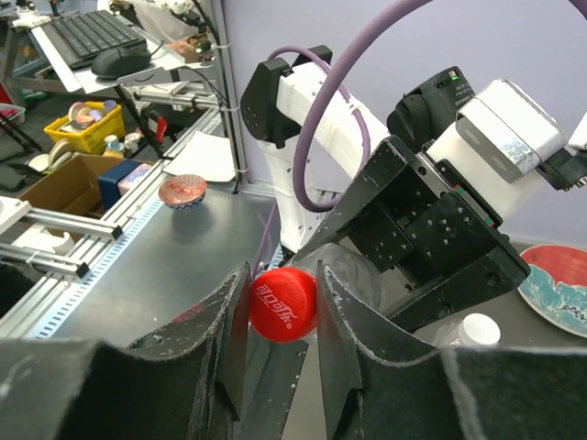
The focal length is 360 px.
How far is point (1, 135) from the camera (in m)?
2.719
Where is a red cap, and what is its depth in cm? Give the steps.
Location: (282, 306)
Opposite edges: (249, 304), (315, 304)
Apparent size = 315 - 249 = 66 px
True size ≈ 1.8 cm
Distance from the camera = focal length · true size / apparent size = 360 · 1.8 / 66 = 9.8 cm
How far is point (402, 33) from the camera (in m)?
0.640
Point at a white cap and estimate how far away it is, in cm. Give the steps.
Location: (478, 329)
Opposite edges: (459, 330), (500, 330)
Apparent size = 500 - 459 = 41 px
True size ≈ 4.3 cm
Distance from the camera = focal length · true size / apparent size = 360 · 4.3 / 41 = 37.8 cm
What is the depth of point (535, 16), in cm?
57.0
